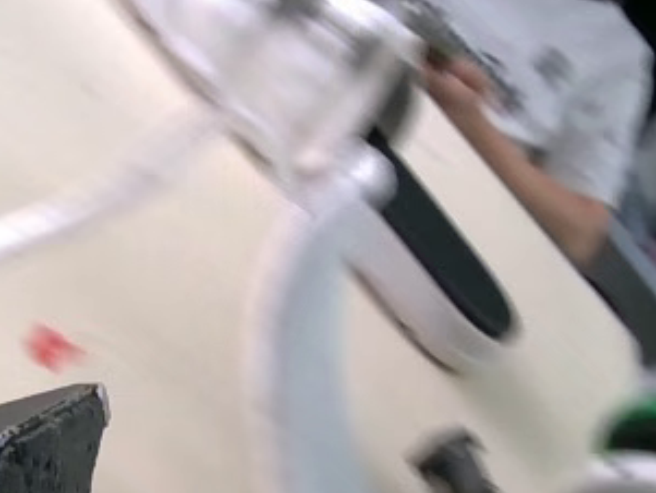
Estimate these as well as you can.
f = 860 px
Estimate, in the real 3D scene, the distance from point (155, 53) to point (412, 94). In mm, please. It's about 119 mm.
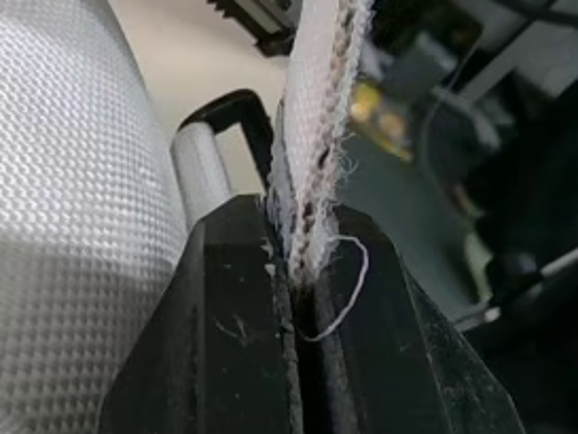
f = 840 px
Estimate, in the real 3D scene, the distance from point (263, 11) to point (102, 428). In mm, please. It's about 117 mm.
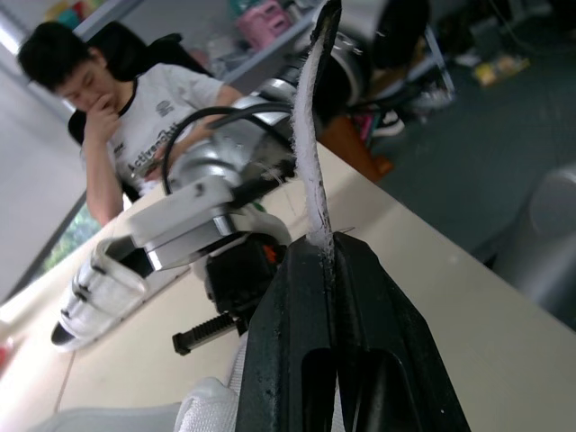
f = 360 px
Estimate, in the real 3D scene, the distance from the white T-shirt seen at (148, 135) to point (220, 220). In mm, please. It's about 1018 mm.
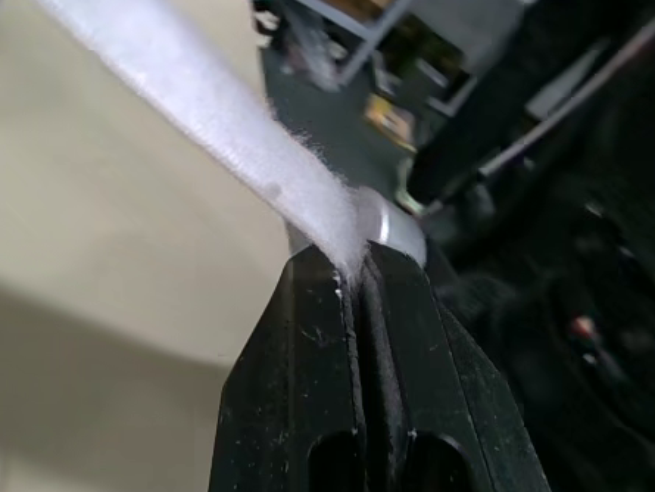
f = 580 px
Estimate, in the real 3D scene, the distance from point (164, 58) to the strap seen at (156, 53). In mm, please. It's about 1 mm.
